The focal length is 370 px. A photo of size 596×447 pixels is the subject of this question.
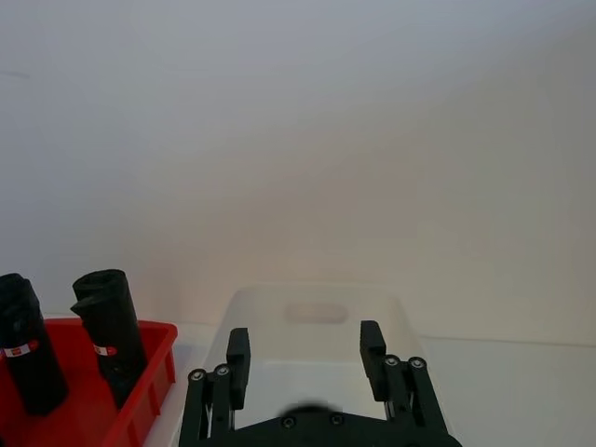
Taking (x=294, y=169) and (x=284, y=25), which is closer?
(x=284, y=25)

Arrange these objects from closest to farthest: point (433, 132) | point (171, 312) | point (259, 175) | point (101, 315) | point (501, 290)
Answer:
point (101, 315) < point (433, 132) < point (259, 175) < point (501, 290) < point (171, 312)

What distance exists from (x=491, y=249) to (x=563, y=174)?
0.118 metres

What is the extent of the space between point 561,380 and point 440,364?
0.471 feet

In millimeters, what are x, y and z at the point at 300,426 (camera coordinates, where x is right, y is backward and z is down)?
(1, -108, 60)

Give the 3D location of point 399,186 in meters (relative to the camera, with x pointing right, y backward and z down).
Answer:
(0.125, -0.448, -0.046)

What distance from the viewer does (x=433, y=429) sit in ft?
0.375

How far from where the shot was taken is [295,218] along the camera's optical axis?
1.561 feet

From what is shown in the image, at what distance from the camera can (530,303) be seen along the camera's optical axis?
492 millimetres

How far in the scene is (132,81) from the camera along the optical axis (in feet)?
1.408

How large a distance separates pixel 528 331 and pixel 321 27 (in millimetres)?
483

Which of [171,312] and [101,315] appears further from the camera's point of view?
[171,312]

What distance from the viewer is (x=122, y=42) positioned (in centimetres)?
41.4

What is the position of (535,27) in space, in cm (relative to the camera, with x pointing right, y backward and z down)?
(24.4, -37.2, -20.2)

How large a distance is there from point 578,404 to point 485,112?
35.2 centimetres

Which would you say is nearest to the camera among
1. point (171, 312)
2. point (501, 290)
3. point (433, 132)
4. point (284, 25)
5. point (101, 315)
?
point (101, 315)

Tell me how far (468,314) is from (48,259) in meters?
0.611

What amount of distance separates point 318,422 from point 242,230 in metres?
0.392

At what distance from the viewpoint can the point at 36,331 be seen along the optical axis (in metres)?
0.372

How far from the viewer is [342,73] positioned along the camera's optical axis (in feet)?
1.327

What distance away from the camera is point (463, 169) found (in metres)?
0.433

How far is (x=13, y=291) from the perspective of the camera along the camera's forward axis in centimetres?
35.3

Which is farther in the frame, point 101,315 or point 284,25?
point 284,25
